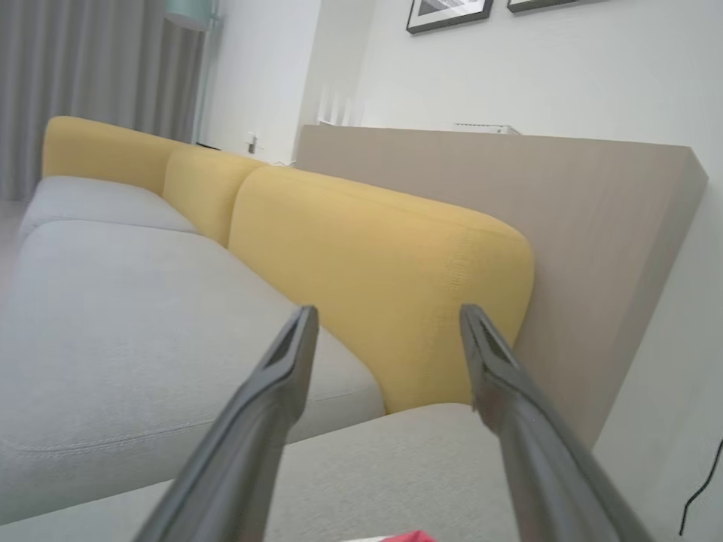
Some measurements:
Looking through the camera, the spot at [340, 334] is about 85.5 cm away.
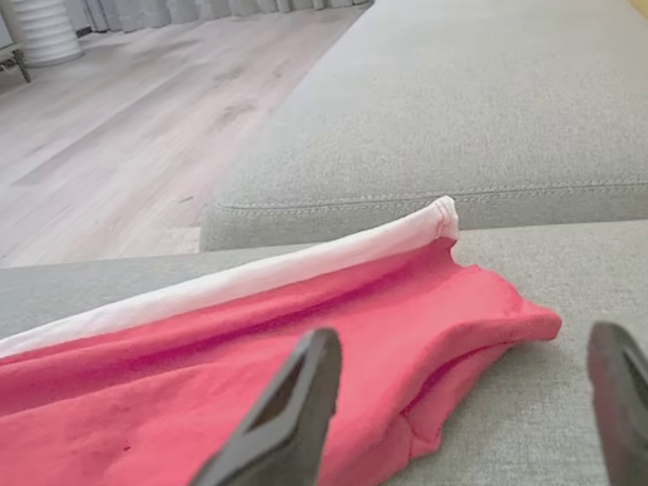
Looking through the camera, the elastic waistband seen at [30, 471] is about 22.3 cm away.
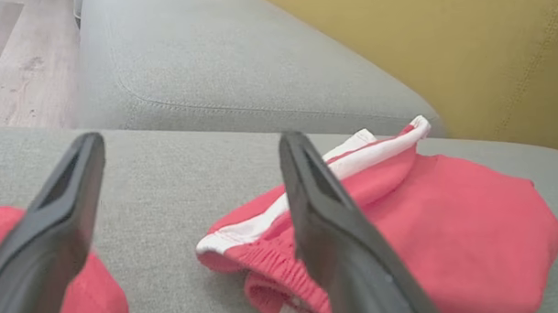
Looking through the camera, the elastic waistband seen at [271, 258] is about 22.0 cm away.
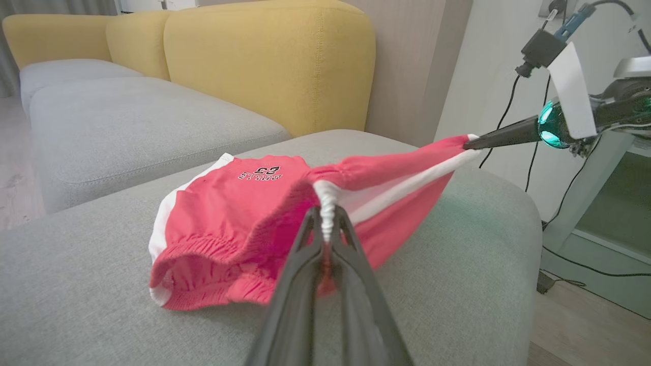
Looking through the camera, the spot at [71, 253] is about 22.7 cm away.
